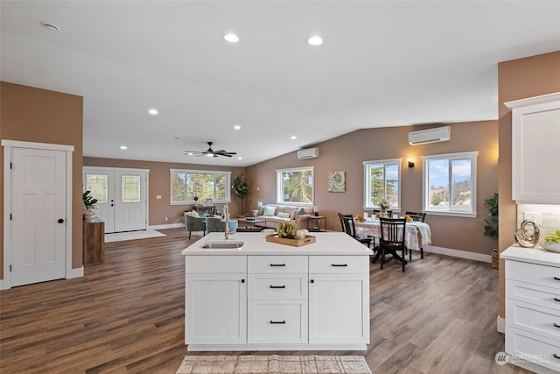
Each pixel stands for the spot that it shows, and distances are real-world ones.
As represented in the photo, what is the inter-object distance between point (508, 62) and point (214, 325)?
371cm

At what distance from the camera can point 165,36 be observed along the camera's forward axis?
254cm

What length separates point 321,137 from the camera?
7695 mm

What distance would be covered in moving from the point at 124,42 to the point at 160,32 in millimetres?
538

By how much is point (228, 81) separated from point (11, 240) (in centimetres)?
370

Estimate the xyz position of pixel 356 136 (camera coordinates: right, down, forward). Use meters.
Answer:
(2.09, -1.39, 7.34)

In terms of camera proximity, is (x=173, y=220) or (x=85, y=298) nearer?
(x=85, y=298)

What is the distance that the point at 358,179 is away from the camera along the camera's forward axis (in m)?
7.30

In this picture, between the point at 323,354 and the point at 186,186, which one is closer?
the point at 323,354

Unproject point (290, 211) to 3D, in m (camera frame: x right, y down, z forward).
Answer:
(0.36, 0.81, 8.83)

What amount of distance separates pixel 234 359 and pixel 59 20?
3.28 meters

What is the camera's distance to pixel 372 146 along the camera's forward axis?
22.9 ft

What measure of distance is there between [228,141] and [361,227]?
14.0 feet

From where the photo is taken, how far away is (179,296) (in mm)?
3441

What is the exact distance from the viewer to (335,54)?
9.00 feet

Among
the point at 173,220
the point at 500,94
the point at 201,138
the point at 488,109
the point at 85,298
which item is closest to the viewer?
the point at 500,94

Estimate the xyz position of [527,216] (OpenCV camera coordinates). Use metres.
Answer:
(2.32, 0.28, 2.52)

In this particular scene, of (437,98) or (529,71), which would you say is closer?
(529,71)

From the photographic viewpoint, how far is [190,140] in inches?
283

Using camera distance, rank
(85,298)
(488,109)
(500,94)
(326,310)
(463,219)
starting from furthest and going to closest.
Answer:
(463,219) → (488,109) → (85,298) → (500,94) → (326,310)

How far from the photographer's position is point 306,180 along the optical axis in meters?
9.01

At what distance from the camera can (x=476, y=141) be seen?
17.3 feet

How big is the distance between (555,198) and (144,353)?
11.9ft
